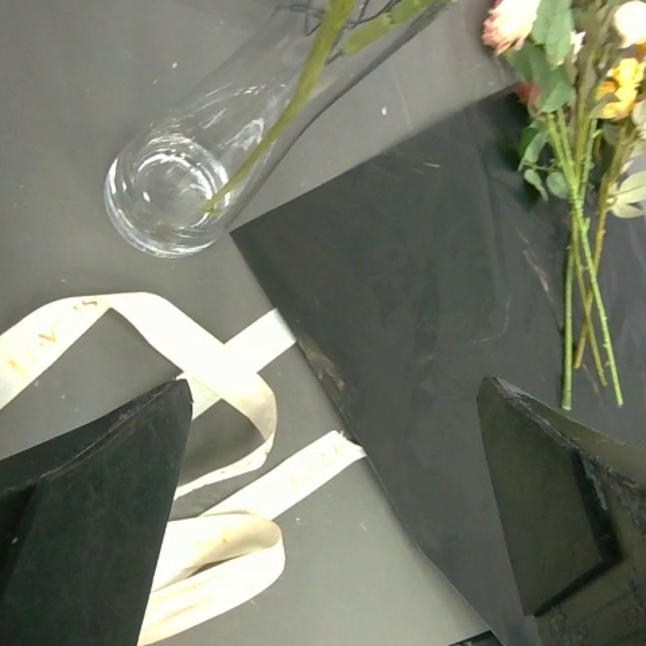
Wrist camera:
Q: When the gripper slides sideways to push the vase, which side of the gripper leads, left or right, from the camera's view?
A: Left
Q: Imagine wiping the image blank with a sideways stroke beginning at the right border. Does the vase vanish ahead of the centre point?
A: No
